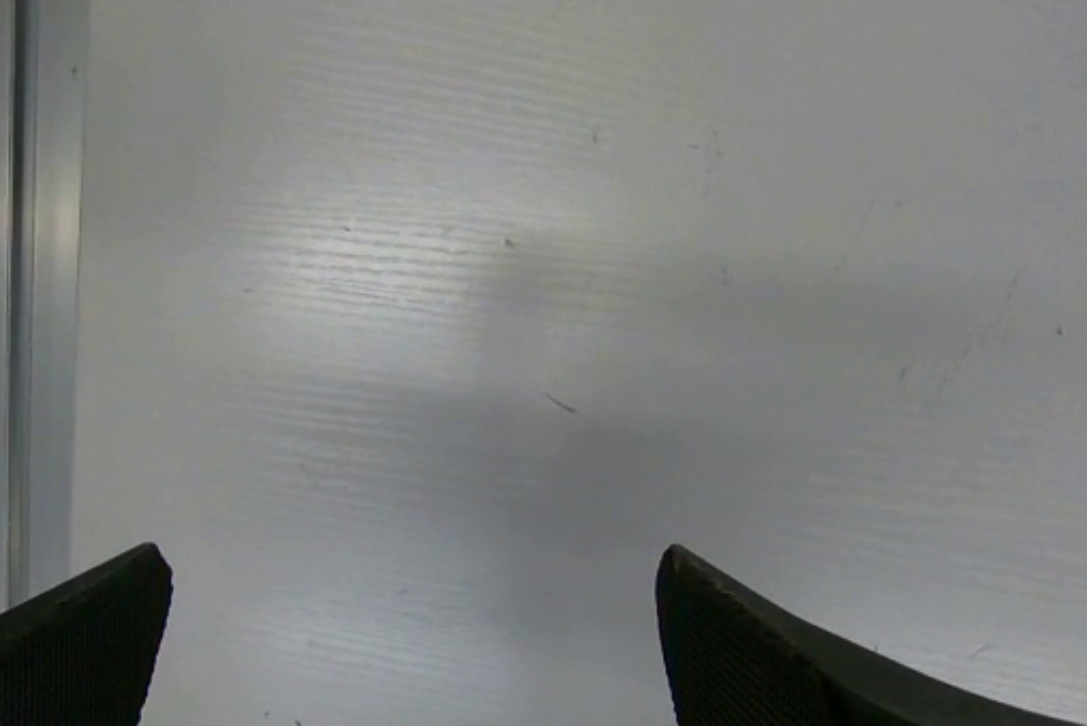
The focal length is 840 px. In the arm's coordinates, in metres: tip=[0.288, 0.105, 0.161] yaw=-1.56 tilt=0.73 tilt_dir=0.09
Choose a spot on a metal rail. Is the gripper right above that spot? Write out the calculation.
Metal rail: at (35, 262)
Where the gripper would land: (457, 444)
Offset right in the image ≈ -0.155 m
Offset up in the image ≈ 0.065 m
Image right, in the arm's axes = (cos(yaw), sin(yaw)) = (cos(-1.56), sin(-1.56)) = (0.011, -1.000)
Image up, in the arm's axes = (-sin(yaw), cos(yaw)) = (1.000, 0.011)
Move = offset right * image right + offset up * image up = -0.155 * (0.011, -1.000) + 0.065 * (1.000, 0.011) = (0.063, 0.156) m
Goal = tip + move = (0.288, 0.105) + (0.063, 0.156) = (0.351, 0.261) m
Distance to move = sqrt(0.063^2 + 0.156^2) = 0.168 m
Lined up (within 0.02 m)? 0.168 >= 0.02, so no
